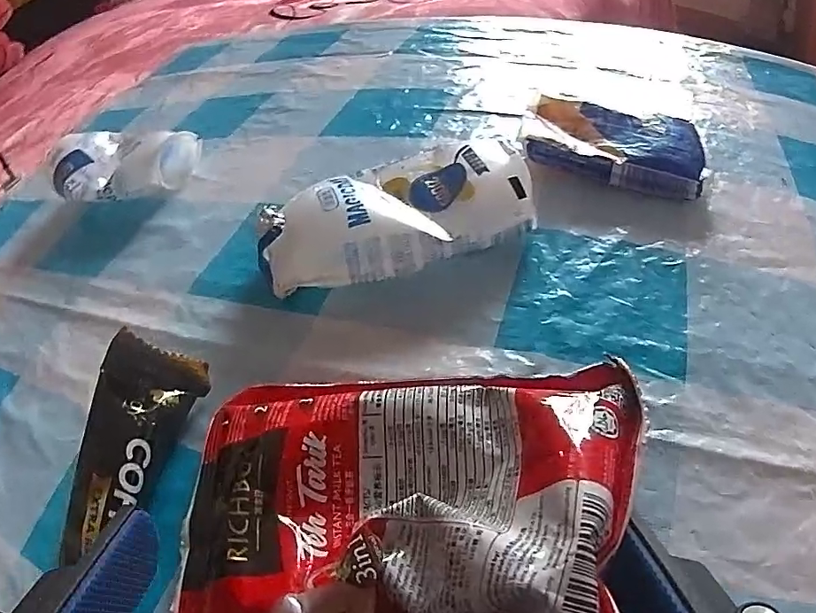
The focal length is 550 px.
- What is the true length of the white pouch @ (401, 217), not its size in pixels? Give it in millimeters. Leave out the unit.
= 92
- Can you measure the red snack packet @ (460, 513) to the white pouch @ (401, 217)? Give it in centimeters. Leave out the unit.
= 9.9
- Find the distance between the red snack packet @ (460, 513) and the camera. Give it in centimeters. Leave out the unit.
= 9.8
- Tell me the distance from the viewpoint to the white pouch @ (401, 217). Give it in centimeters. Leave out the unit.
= 16.5
